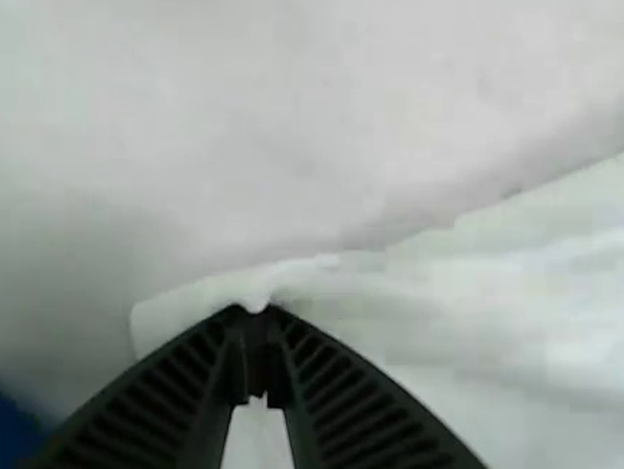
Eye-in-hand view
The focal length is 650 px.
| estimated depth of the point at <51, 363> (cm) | 12.2 |
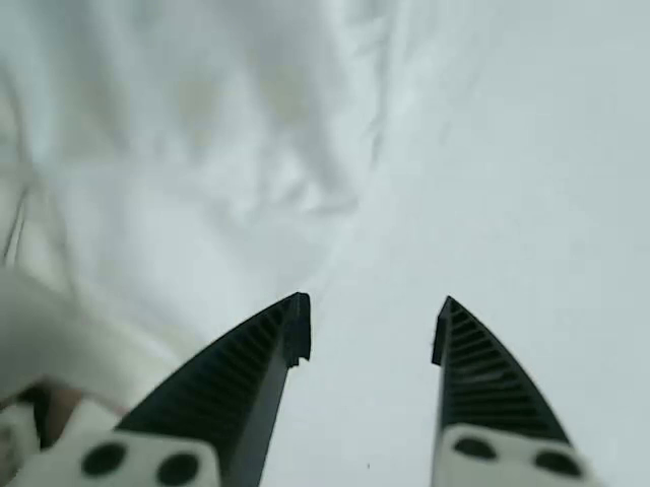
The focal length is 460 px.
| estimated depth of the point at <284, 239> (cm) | 23.3 |
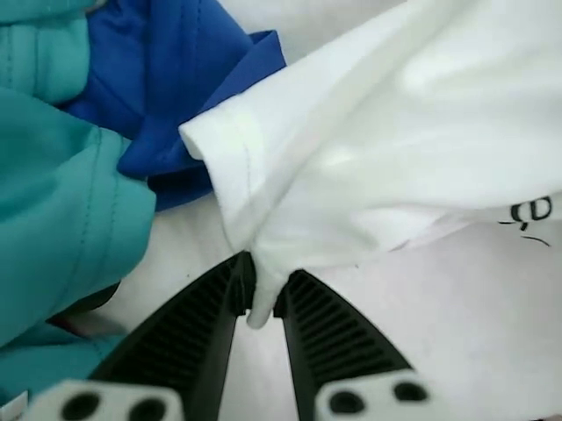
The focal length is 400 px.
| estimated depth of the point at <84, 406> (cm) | 7.2 |
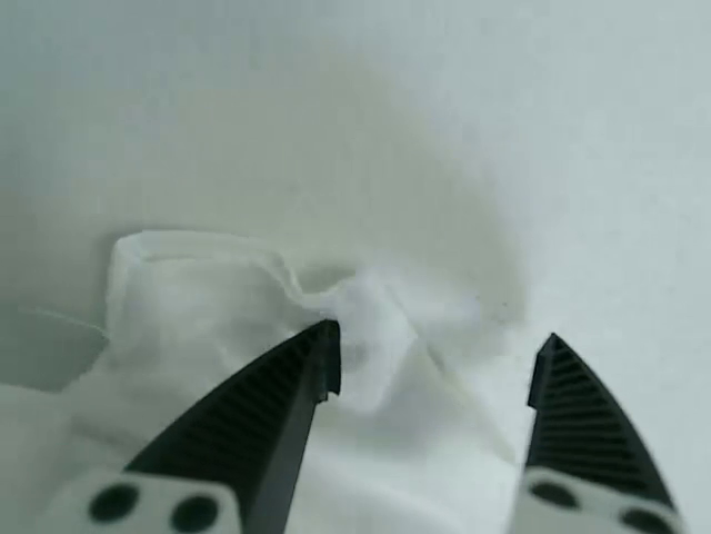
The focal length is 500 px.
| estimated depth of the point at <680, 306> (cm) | 13.1 |
